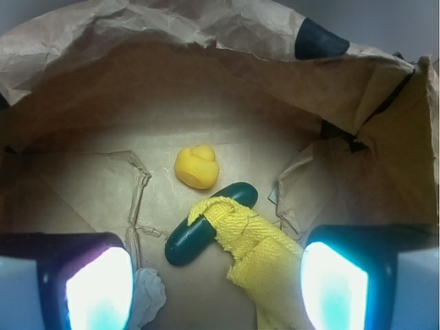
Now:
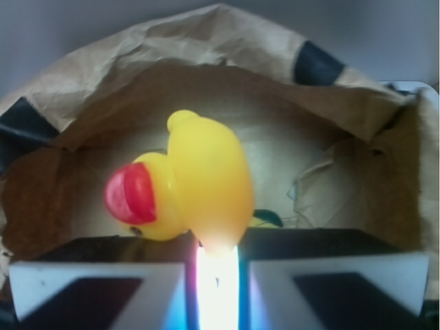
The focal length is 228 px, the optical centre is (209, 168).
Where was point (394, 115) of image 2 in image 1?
[395, 90]
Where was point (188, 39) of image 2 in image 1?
[176, 15]
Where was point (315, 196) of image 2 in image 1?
[297, 198]
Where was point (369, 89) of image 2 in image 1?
[378, 58]
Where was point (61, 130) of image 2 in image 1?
[11, 104]
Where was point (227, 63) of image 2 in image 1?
[218, 46]
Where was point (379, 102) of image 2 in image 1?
[385, 74]
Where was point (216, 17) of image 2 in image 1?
out of view
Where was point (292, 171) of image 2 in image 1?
[271, 174]
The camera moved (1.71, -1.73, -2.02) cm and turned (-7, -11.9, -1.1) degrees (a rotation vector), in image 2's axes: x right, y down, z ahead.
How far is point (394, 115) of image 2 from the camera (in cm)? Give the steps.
Match in image 1: (395, 90)
Lens distortion: too large to triangulate
Estimated depth ≈ 8.0 cm
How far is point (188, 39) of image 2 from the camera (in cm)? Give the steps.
Match in image 1: (176, 15)
Lens distortion: too large to triangulate
Estimated depth ≈ 11.2 cm
